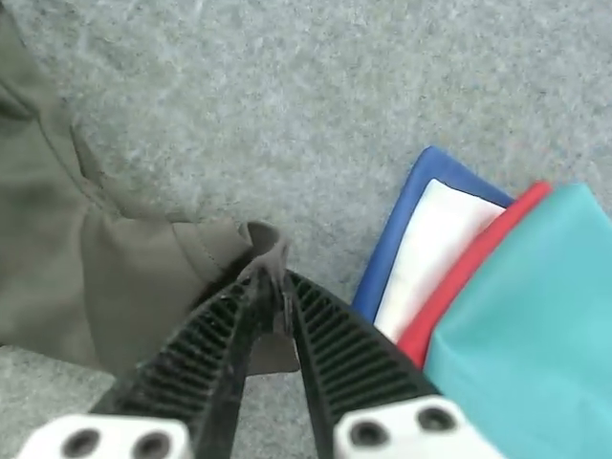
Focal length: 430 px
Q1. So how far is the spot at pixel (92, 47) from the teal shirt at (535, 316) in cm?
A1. About 21.4 cm

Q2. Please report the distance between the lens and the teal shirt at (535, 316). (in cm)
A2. About 18.0 cm

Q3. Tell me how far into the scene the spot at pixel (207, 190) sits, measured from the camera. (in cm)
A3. About 19.5 cm

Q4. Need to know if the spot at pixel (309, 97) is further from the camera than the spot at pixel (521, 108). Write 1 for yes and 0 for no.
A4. 0

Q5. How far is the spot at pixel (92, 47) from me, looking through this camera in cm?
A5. About 17.9 cm

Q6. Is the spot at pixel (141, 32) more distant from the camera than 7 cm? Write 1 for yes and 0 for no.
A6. 1

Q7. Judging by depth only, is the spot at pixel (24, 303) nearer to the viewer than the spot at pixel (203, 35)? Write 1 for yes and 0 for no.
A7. 1

